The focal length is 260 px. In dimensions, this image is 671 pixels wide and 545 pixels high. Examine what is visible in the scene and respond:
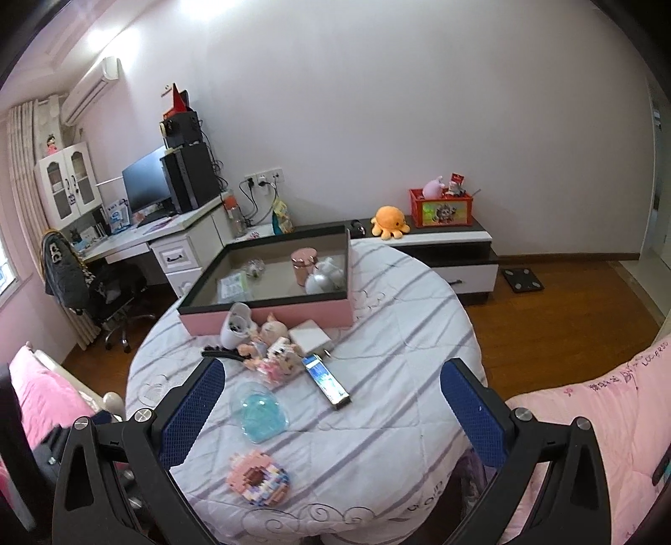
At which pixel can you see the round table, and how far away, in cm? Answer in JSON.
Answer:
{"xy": [402, 318], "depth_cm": 35.1}

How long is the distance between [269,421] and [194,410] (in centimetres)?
20.3

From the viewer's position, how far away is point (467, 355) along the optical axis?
277 mm

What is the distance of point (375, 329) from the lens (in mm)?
344

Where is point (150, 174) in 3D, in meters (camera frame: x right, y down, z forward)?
(-1.213, -0.760, 1.307)

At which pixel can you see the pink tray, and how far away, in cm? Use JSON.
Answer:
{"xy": [268, 316], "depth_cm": 35.7}

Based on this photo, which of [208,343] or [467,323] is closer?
[467,323]

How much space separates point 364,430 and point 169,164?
1.485 metres

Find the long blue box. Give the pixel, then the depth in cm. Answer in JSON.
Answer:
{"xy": [326, 379], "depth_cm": 27.8}

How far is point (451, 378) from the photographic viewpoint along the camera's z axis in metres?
0.096

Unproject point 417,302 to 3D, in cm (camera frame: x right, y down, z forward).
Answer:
(12.9, 2.3, 37.0)

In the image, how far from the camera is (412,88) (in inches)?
41.22

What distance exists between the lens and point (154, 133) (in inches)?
50.36

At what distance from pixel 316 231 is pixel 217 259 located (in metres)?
0.221

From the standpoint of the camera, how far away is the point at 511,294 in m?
1.290

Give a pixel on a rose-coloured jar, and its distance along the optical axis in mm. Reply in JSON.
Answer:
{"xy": [302, 266], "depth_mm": 431}

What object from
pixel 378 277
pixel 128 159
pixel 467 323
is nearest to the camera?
pixel 467 323

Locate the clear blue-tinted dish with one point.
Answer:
(262, 412)

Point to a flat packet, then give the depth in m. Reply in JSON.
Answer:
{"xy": [233, 287], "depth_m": 0.433}

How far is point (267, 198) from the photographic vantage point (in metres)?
1.516

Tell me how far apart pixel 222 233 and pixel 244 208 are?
0.837 feet

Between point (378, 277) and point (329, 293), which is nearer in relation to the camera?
point (329, 293)

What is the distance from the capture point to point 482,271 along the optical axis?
119.2cm
